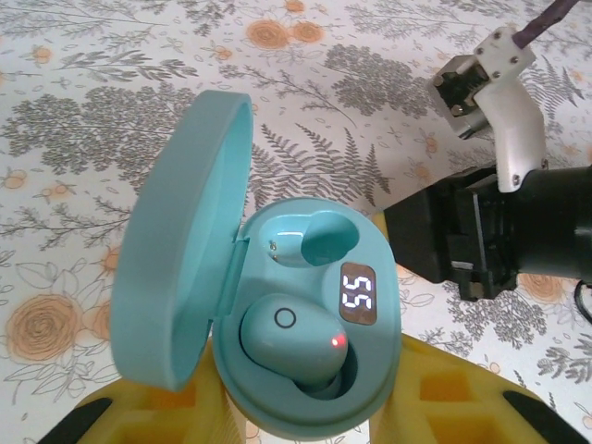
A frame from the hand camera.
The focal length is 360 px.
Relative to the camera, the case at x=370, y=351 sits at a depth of 3 inches.
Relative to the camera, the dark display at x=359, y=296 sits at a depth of 3 inches.
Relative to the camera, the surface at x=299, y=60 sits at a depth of 13 inches.
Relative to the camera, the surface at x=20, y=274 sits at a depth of 9 inches.
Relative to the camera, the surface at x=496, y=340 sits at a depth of 10 inches.
